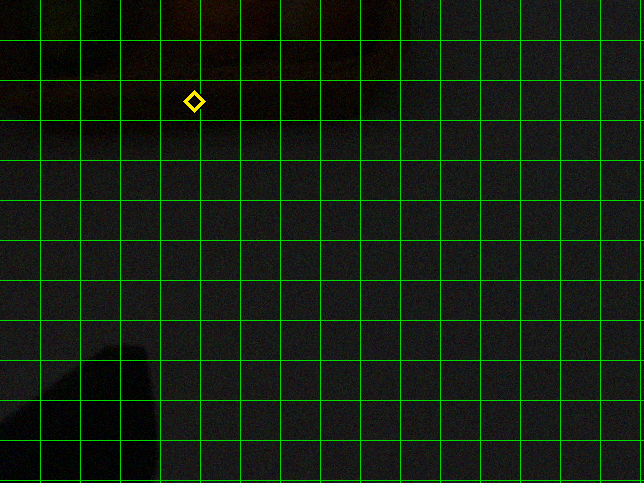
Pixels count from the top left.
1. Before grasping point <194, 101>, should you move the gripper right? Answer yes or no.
No
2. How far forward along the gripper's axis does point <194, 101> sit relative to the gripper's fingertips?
Roughly 0.390 m
